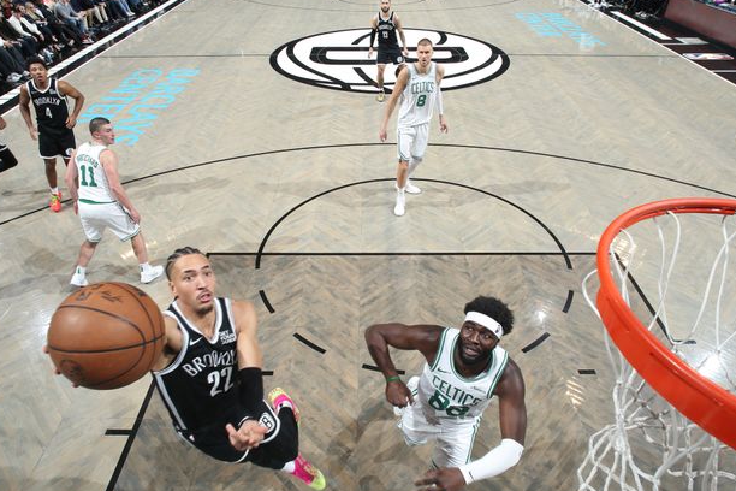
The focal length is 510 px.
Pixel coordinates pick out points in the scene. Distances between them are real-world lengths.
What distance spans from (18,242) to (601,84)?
32.4 ft

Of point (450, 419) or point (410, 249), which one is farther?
point (410, 249)

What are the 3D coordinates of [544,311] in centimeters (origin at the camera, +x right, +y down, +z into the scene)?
(158, 59, 454)

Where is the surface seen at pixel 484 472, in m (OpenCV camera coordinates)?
(0.52, 1.01, 2.22)

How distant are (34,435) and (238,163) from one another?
438 cm

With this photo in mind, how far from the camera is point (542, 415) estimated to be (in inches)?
143

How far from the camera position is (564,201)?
623cm

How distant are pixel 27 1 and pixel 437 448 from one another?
14307mm

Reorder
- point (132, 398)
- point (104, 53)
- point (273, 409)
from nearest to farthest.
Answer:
point (273, 409), point (132, 398), point (104, 53)

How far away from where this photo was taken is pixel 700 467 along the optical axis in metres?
3.26

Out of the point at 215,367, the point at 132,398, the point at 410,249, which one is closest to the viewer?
the point at 215,367

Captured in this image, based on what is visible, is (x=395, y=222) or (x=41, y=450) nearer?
(x=41, y=450)

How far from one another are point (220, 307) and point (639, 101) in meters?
9.17

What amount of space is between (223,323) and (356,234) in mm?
3193

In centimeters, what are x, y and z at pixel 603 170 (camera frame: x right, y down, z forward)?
(320, -102, 696)

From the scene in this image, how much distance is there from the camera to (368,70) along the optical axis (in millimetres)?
10678

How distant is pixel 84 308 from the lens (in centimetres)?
216

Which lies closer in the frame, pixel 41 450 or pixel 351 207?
pixel 41 450

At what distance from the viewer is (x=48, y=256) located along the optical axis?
17.4 feet

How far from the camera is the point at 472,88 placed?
31.7 feet

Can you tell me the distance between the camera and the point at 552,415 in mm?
3629

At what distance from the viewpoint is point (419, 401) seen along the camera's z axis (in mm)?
2926

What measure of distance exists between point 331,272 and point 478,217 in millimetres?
1951
